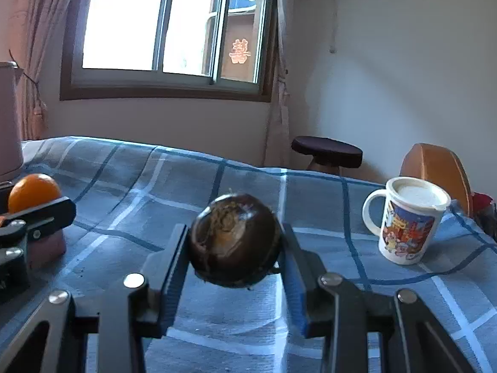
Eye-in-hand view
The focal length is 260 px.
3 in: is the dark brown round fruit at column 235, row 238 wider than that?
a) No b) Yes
a)
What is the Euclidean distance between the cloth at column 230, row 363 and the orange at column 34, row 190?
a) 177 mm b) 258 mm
a)
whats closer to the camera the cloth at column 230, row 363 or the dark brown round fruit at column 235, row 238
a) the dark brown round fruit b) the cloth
a)
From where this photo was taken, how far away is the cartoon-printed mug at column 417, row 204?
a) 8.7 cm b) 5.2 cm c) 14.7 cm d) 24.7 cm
d)
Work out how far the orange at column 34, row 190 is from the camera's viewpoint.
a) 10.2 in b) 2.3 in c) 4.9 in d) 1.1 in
c)
